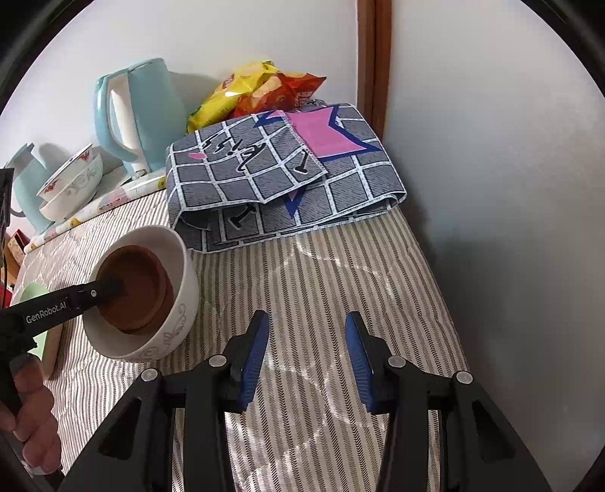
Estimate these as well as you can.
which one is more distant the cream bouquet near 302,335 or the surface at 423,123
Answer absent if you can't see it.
absent
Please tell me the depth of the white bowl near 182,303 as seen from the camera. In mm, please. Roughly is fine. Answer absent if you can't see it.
around 138mm
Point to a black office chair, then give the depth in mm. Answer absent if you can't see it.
absent
